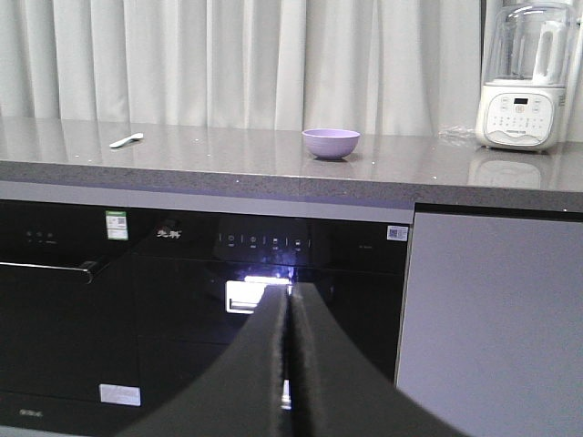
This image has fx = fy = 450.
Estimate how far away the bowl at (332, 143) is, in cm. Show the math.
Actual span ≈ 11.4 cm
Edge pixels: (305, 143), (356, 143)
Span in the image = 356 - 305 = 51 px
Depth = focal length × actual span / span in the image = 450 × 11.4 / 51 = 100.6 cm
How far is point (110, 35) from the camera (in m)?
1.477
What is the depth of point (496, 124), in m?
1.161
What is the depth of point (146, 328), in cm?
102.7
